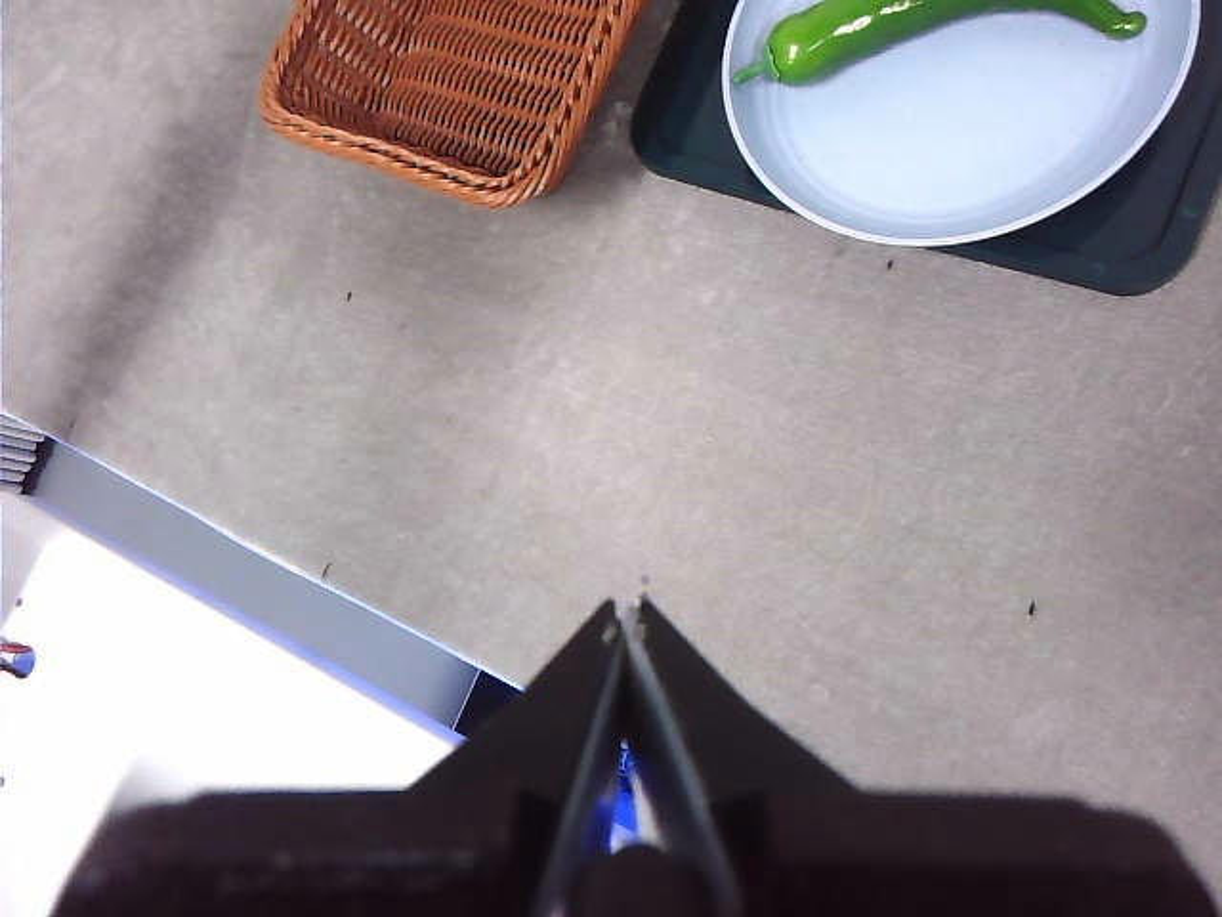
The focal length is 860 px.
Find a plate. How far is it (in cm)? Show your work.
Position in the image: (986, 123)
Edge pixels: (730, 123), (1159, 123)
Size in the image = 1159 - 730 = 429 px
Physical size ~ 17.9 cm
Distance from the camera = focal length * physical size / size in the image = 860 * 17.9 / 429 = 35.9 cm
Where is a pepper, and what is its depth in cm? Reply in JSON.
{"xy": [833, 33], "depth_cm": 40.0}
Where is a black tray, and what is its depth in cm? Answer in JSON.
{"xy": [1131, 234], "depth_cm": 37.0}
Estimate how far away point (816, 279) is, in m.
0.414
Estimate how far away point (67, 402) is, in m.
0.551
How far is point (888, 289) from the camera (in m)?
0.402
